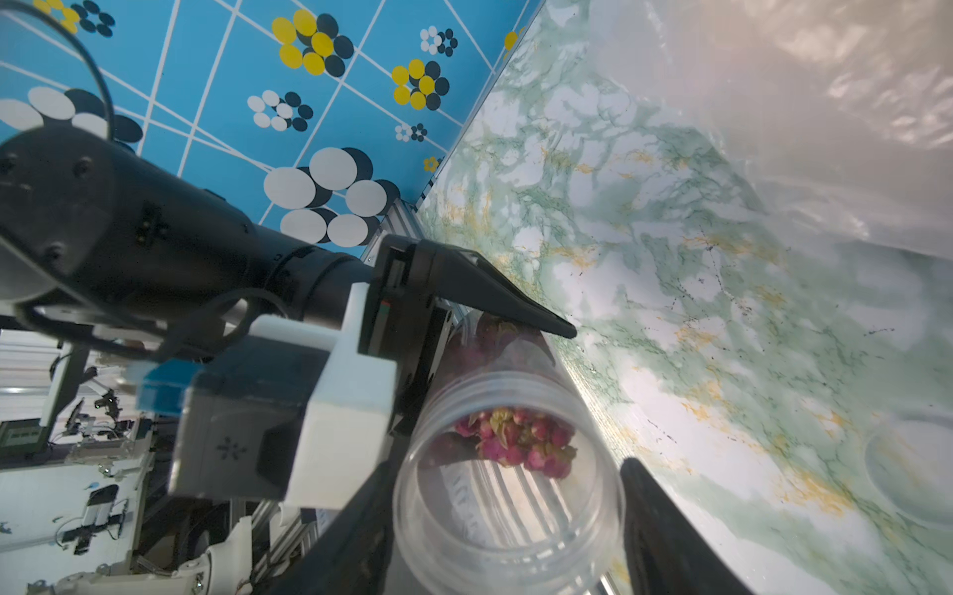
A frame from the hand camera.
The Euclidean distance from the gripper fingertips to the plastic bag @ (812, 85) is 5 inches.
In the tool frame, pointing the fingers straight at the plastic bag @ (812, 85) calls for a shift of 3 inches to the right and 4 inches up.
